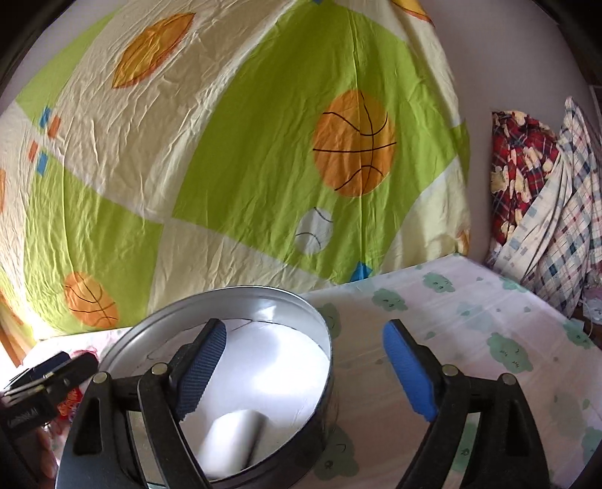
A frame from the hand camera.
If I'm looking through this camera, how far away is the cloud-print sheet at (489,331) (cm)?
19.8 cm
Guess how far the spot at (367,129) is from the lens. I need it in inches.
11.6 in
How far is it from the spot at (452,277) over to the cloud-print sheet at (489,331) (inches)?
5.4 in
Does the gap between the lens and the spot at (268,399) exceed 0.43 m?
No
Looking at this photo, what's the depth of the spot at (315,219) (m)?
0.340 m
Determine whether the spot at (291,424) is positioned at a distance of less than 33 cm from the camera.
Yes
